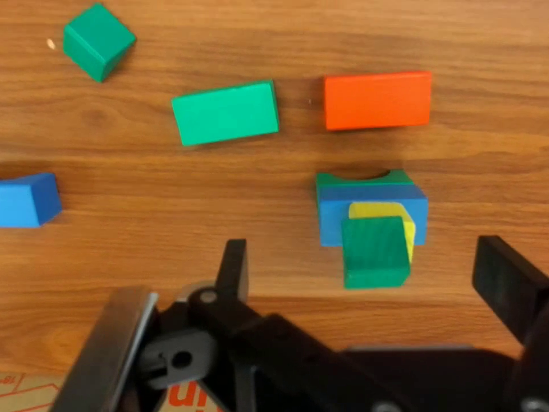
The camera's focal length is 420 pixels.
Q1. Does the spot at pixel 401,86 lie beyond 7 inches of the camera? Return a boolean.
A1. true

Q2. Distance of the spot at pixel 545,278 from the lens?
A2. It's about 12 centimetres away.

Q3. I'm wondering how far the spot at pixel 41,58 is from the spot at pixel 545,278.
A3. Around 30 centimetres.

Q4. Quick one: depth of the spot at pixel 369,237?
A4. It's about 23 centimetres away.

